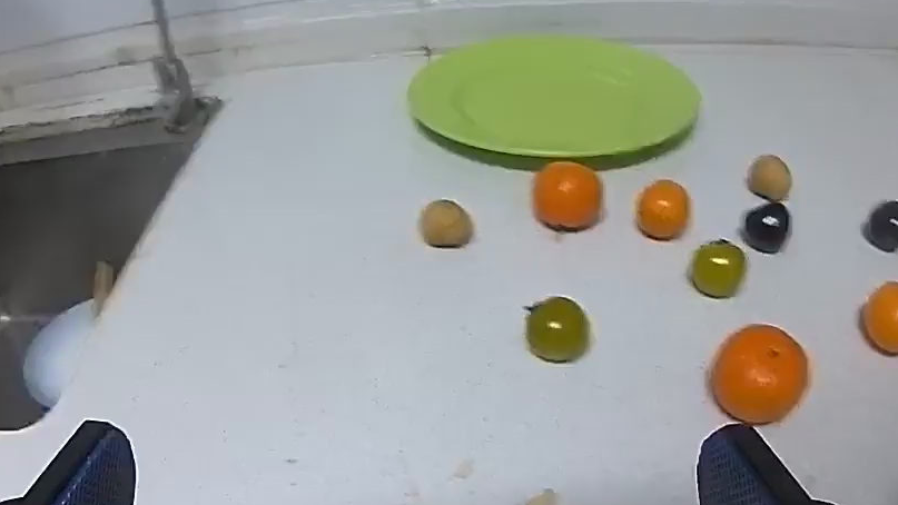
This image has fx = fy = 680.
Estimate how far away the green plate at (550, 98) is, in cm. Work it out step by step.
Real size ≈ 21.5 cm
Opposite edges: (408, 94), (699, 100)
Apparent size = √((699 - 408)² + (100 - 94)²) = 291 px
Distance from the camera = focal length · real size / apparent size = 680 · 21.5 / 291 = 50.2 cm
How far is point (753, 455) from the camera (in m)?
0.090
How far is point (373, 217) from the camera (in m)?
0.404
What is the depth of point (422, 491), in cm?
24.5
